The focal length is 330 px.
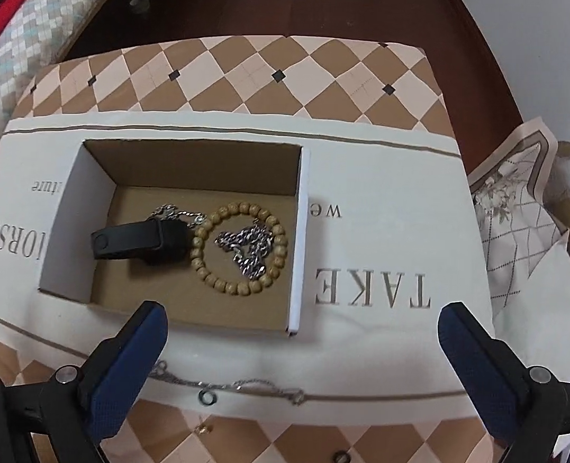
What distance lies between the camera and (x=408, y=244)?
26.0 cm

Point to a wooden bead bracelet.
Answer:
(241, 288)

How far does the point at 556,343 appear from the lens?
42.7 cm

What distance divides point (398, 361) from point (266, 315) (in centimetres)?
10.8

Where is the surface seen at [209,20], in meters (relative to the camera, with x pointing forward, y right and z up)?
(1.009, -0.294, 0.776)

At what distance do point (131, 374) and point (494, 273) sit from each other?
0.62m

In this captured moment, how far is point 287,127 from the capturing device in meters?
0.30

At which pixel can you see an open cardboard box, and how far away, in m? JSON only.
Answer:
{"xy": [65, 221], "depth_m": 0.201}

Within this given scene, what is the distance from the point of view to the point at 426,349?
230mm

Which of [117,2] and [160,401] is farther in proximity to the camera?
[117,2]

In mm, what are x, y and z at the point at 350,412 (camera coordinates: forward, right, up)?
(216, 47, -138)

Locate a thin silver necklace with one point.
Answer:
(246, 386)

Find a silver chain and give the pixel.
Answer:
[251,247]

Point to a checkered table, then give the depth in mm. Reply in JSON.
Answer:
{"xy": [251, 74], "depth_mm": 321}

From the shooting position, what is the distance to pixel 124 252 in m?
0.21

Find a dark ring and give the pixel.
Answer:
(208, 397)

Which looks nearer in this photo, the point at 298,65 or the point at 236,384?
the point at 236,384

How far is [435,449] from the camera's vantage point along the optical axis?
0.20 metres

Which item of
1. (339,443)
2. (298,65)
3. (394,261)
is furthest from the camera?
(298,65)

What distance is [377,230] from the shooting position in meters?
0.26

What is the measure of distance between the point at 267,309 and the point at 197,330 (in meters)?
0.06

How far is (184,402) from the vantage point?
0.22 metres

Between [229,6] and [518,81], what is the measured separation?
3.562 feet
